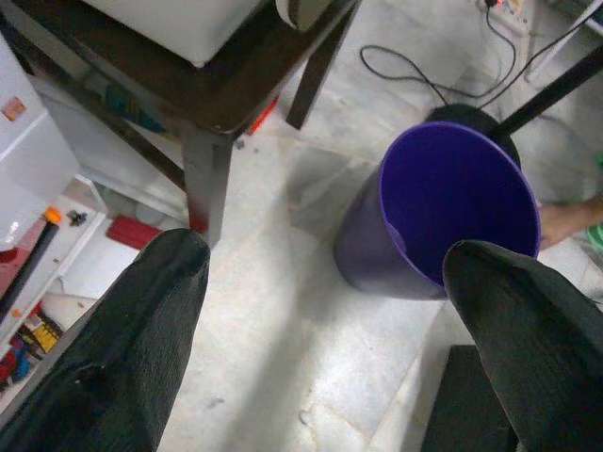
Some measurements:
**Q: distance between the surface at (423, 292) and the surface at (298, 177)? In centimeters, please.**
Around 40.3 cm, point to point.

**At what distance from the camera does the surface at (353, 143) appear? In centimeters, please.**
Somewhere near 92.9 cm.

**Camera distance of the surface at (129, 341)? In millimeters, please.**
About 60 mm.

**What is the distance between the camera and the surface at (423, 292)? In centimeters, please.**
The camera is 57.6 cm from the surface at (423, 292).

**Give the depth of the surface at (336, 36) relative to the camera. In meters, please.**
Somewhere near 0.646 m.

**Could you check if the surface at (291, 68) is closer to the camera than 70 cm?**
yes

